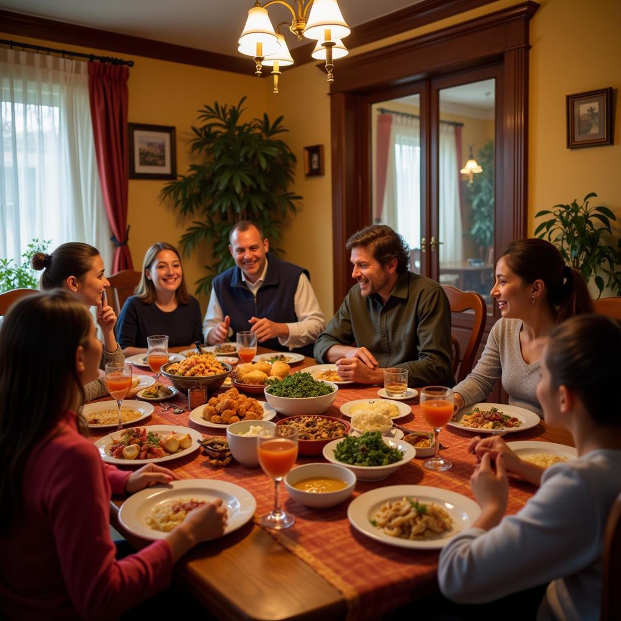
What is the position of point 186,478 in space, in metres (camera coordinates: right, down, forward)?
(-0.30, 0.41, 1.47)

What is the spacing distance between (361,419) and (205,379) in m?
0.65

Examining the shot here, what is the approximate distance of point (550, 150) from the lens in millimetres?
3518

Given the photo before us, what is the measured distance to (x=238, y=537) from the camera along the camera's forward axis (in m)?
1.18

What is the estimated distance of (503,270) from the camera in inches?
79.0

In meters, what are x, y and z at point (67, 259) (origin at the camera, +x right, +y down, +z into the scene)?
(-0.99, -0.21, 2.45)

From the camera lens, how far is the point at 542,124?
11.6 ft

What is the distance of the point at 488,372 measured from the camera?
2.08 meters

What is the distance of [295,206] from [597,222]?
2727 mm

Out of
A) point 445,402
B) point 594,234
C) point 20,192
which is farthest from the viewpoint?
point 20,192

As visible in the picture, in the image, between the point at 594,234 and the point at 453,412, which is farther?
the point at 594,234

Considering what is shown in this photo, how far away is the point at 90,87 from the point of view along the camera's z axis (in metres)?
4.48

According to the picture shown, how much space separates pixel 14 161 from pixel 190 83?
165cm

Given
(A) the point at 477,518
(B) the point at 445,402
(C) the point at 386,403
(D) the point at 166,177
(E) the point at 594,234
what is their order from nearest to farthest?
1. (A) the point at 477,518
2. (B) the point at 445,402
3. (C) the point at 386,403
4. (E) the point at 594,234
5. (D) the point at 166,177

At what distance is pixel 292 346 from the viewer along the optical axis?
3309 millimetres

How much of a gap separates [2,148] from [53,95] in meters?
0.54

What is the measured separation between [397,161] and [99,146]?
7.45ft

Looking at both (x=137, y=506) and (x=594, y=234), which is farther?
(x=594, y=234)

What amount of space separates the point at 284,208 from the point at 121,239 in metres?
1.36

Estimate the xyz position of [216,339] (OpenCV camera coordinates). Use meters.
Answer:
(-0.47, 0.15, 3.00)

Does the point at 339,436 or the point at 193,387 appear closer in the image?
the point at 339,436

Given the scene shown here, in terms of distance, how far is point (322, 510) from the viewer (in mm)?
1275

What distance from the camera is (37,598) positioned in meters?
1.10
